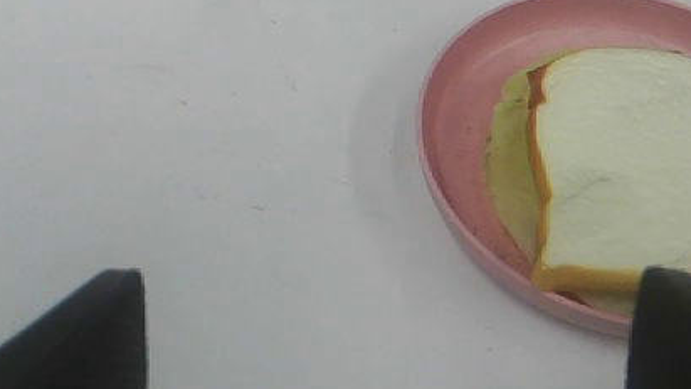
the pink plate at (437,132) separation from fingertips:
31.8 centimeters
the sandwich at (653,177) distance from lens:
37.5 centimeters
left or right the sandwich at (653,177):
right
